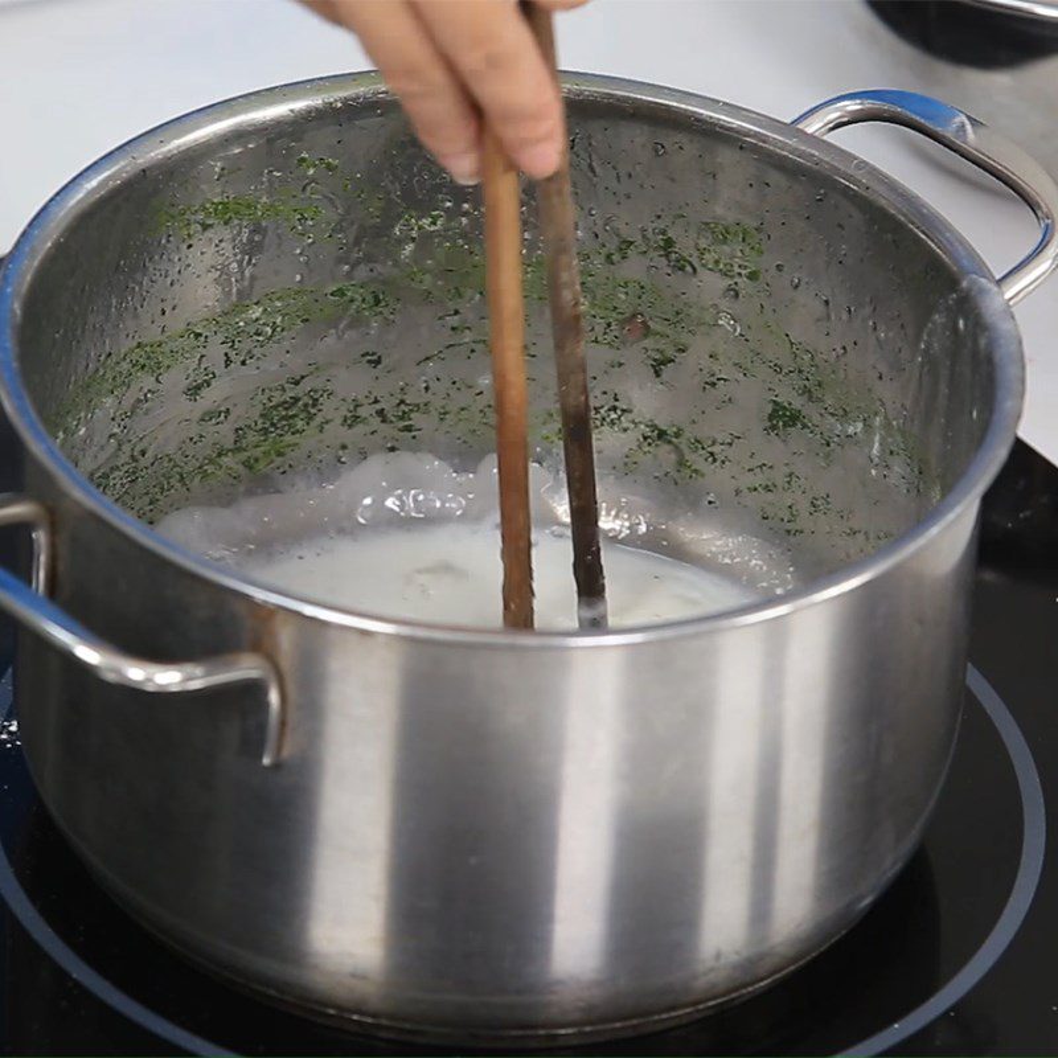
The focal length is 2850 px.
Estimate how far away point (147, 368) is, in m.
0.820
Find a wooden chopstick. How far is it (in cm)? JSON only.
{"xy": [509, 374], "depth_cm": 72.3}
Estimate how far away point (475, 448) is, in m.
0.903
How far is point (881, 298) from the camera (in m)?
0.791
